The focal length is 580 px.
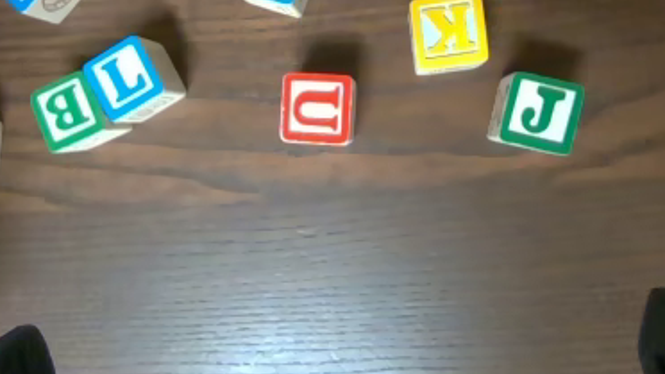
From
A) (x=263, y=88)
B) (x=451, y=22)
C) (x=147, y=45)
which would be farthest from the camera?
(x=263, y=88)

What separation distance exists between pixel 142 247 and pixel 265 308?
70 mm

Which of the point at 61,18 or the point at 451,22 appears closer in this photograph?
the point at 451,22

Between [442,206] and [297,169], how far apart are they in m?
0.07

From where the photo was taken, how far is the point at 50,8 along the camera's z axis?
0.28 m

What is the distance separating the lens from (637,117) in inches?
10.42

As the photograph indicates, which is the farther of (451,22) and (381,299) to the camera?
(381,299)

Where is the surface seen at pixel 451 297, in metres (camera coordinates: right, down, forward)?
(0.057, 0.053, 0.283)

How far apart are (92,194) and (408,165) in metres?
0.16

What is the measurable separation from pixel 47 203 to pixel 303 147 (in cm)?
13.8

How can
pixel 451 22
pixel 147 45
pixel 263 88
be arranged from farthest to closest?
pixel 263 88 > pixel 147 45 > pixel 451 22

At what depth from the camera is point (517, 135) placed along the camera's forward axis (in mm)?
242

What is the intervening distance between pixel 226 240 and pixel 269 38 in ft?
0.34

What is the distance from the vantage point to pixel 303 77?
9.82 inches

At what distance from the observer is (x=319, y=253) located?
0.29 m

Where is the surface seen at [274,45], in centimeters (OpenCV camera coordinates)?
(-2.8, -6.9, 28.0)

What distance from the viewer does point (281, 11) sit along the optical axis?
26.8cm

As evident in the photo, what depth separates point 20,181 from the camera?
0.30 m

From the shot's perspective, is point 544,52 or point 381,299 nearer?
point 544,52

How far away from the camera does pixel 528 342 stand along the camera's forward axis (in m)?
0.28

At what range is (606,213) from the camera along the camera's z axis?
0.27 meters

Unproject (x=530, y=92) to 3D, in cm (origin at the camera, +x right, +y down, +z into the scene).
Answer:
(8.2, -4.0, 24.0)

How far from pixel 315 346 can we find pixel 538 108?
155 millimetres
